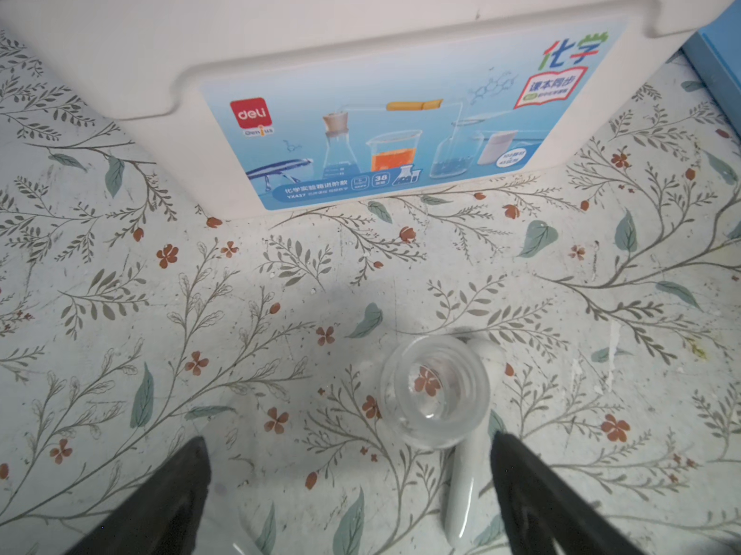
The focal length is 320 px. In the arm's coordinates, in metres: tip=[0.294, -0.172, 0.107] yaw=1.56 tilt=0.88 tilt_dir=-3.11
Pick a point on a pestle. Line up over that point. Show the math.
Pestle: at (460, 499)
Going straight down, the gripper lands at: (355, 439)
Error right in the picture ≈ 0.053 m
Error up in the picture ≈ -0.025 m
Picture right, in the arm's axes = (cos(yaw), sin(yaw)) = (cos(1.56), sin(1.56)) = (0.011, 1.000)
Picture up, in the arm's axes = (-sin(yaw), cos(yaw)) = (-1.000, 0.011)
Move = error right × picture right + error up × picture up = 0.053 × (0.011, 1.000) + (-0.025) × (-1.000, 0.011) = (0.026, 0.053) m
New position = tip + move = (0.294, -0.172) + (0.026, 0.053) = (0.320, -0.119) m
Distance to move = √(0.026² + 0.053²) = 0.059 m
Lined up before the move (within 0.02 m)? 0.059 ≥ 0.02, so no
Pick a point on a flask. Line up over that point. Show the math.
Flask: at (433, 391)
Going straight down, the gripper lands at: (355, 439)
Error right in the picture ≈ 0.047 m
Error up in the picture ≈ 0.025 m
Picture right, in the arm's axes = (cos(yaw), sin(yaw)) = (cos(1.56), sin(1.56)) = (0.011, 1.000)
Picture up, in the arm's axes = (-sin(yaw), cos(yaw)) = (-1.000, 0.011)
Move = error right × picture right + error up × picture up = 0.047 × (0.011, 1.000) + 0.025 × (-1.000, 0.011) = (-0.024, 0.047) m
New position = tip + move = (0.294, -0.172) + (-0.024, 0.047) = (0.270, -0.125) m
Distance to move = √((-0.024)² + 0.047²) = 0.053 m
Lined up before the move (within 0.02 m)? 0.053 ≥ 0.02, so no
